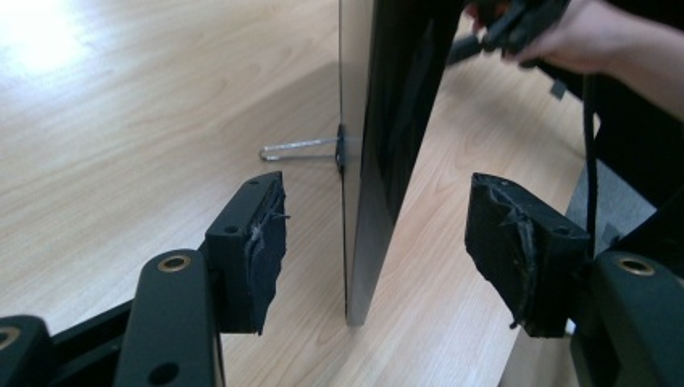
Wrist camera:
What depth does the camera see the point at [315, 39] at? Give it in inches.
16.2 in

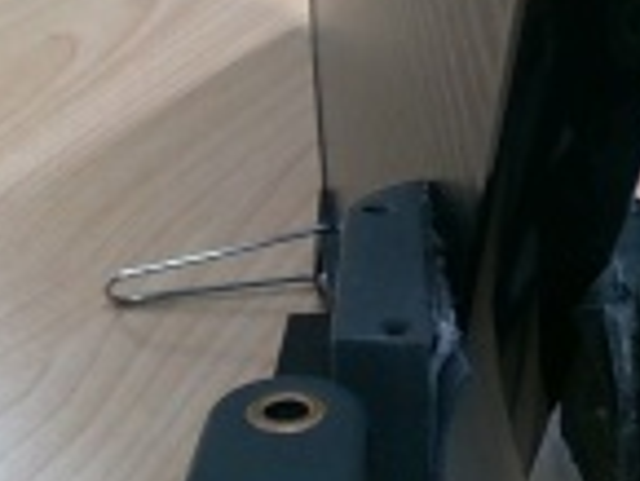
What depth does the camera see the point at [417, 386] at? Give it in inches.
3.1 in

